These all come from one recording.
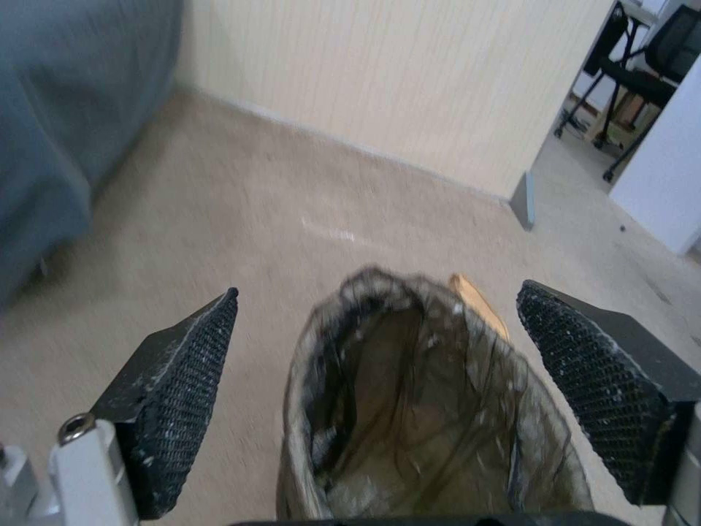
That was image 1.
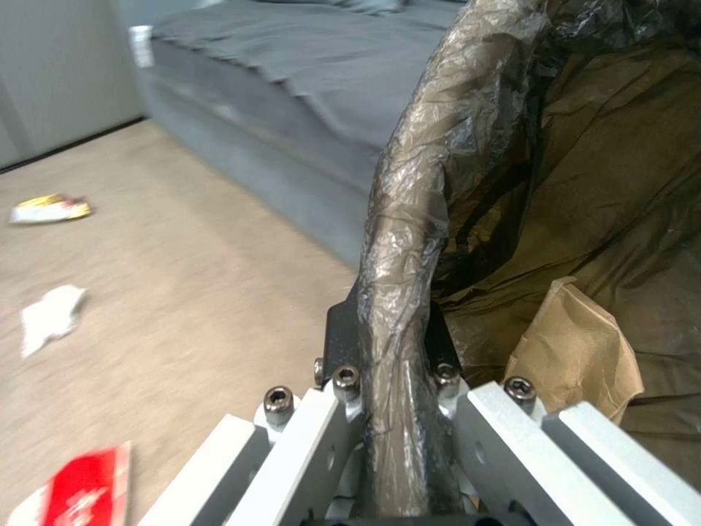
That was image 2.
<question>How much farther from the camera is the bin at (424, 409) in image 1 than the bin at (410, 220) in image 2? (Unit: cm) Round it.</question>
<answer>29</answer>
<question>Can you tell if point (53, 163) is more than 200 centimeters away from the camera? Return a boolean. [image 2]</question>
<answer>false</answer>
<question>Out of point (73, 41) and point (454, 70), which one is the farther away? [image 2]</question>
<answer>point (73, 41)</answer>
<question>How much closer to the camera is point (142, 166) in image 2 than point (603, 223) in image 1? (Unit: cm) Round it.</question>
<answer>38</answer>
